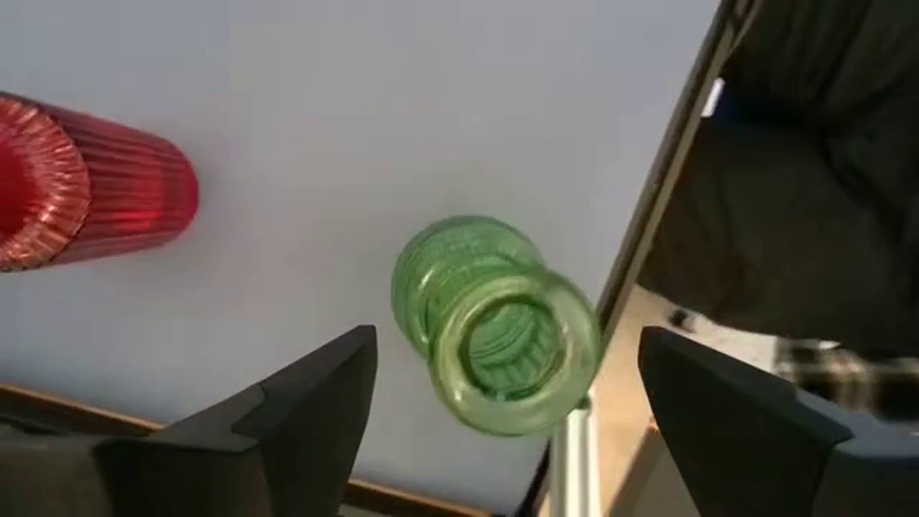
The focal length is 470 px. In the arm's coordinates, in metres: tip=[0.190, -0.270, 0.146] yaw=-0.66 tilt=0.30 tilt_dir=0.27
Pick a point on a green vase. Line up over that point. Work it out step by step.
Green vase: at (494, 341)
Spot straight below the gripper: (484, 320)
Error right in the picture: about 0.003 m
Error up in the picture: about -0.007 m
Picture right, in the arm's axes = (cos(yaw), sin(yaw)) = (cos(-0.66), sin(-0.66)) = (0.790, -0.613)
Picture up, in the arm's axes = (-sin(yaw), cos(yaw)) = (0.613, 0.790)
Move = error right * picture right + error up * picture up = 0.003 * (0.790, -0.613) + (-0.007) * (0.613, 0.790) = (-0.002, -0.007) m
Target = tip + move = (0.190, -0.270) + (-0.002, -0.007) = (0.188, -0.277) m
Distance to move = sqrt((-0.002)^2 + (-0.007)^2) = 0.007 m
Lined up before the move (within 0.02 m)? 0.007 < 0.02, so yes
